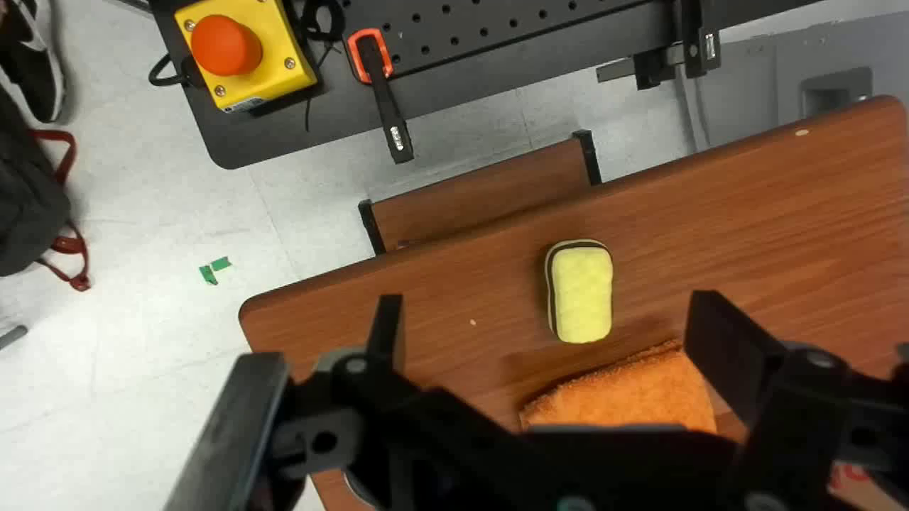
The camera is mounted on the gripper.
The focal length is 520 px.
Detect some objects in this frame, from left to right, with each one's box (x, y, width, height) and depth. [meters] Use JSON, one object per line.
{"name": "black shoe", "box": [0, 0, 65, 123], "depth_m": 0.978}
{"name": "black and orange clamp", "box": [347, 28, 66, 136], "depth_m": 0.417}
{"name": "orange cloth", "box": [520, 342, 197, 91], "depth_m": 0.458}
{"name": "yellow sponge", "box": [545, 239, 69, 105], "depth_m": 0.405}

